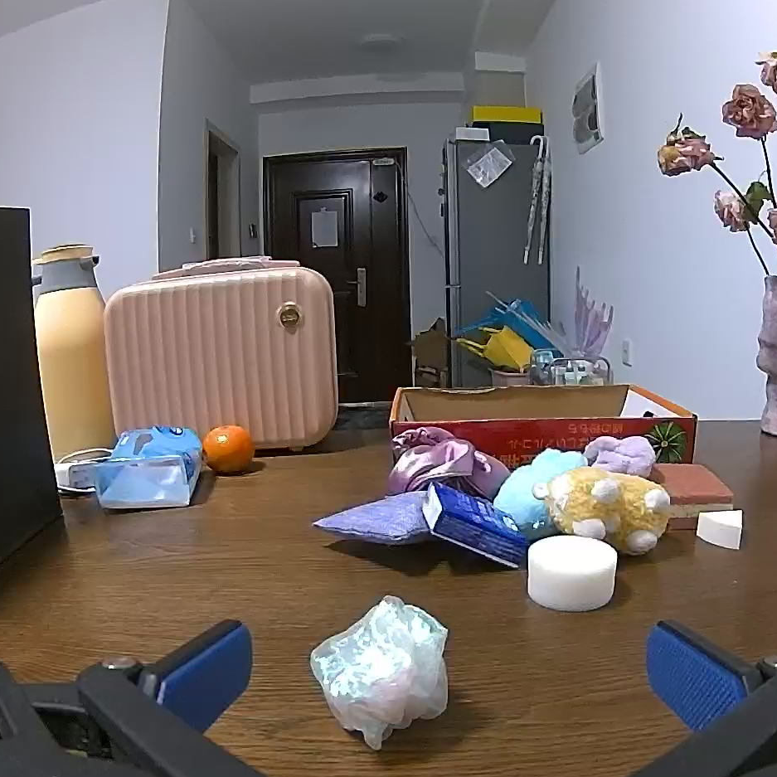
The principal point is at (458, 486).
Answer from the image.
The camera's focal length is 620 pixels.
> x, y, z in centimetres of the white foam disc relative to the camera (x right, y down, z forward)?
(7.7, 6.3, 38.7)
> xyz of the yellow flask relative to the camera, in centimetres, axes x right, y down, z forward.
(-51.7, -16.6, 71.7)
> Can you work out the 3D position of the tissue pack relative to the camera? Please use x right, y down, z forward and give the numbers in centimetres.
(-30.3, -0.3, 58.0)
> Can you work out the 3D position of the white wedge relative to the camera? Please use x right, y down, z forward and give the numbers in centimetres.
(22.3, 4.3, 48.1)
